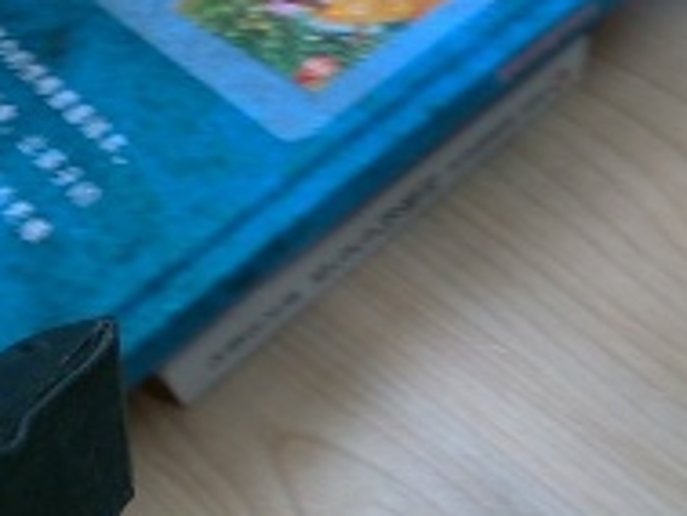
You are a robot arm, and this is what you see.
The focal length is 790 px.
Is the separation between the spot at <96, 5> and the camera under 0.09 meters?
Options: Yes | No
No
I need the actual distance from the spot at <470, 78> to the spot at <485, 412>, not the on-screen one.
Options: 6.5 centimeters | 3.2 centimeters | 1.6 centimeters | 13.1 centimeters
6.5 centimeters
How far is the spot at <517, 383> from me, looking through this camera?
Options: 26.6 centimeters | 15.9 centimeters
15.9 centimeters
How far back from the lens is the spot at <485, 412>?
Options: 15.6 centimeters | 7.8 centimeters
15.6 centimeters
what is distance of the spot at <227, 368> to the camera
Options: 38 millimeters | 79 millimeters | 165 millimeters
165 millimeters
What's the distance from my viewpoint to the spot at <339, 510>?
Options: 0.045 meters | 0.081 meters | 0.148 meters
0.148 meters
